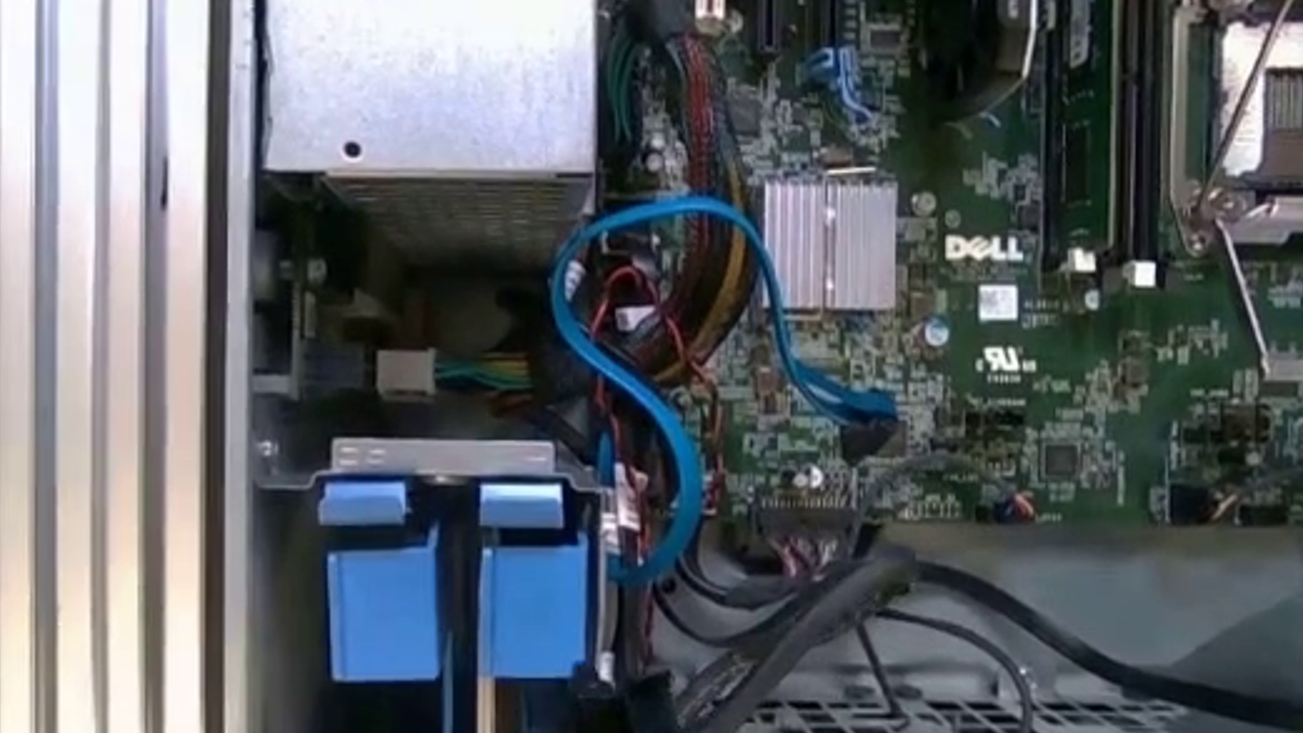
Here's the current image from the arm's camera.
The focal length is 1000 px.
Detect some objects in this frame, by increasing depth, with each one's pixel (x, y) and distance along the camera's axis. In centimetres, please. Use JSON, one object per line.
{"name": "multicolored wire bundle", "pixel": [496, 371], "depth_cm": 27.0}
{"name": "black cable", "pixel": [548, 421], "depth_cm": 28.6}
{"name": "silver heatsink", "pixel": [831, 243], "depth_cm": 32.4}
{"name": "black cable", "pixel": [754, 594], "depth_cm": 32.8}
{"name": "black cable", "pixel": [666, 601], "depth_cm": 34.0}

